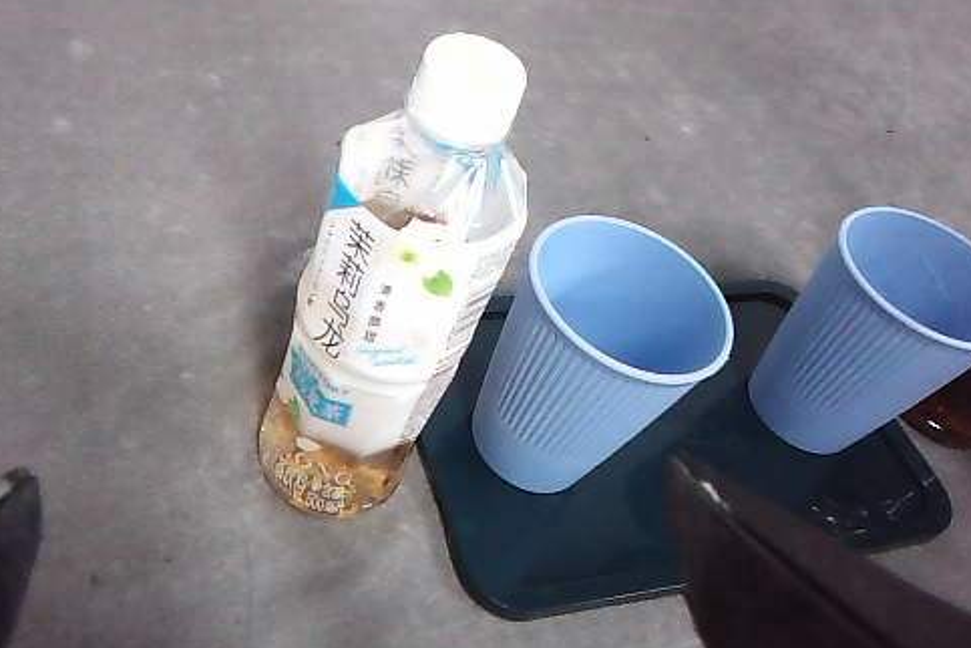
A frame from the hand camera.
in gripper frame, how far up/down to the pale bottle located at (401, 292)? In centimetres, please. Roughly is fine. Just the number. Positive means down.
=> 3
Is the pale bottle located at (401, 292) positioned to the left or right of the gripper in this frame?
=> right
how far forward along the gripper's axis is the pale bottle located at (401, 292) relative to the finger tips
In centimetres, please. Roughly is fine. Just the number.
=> 15
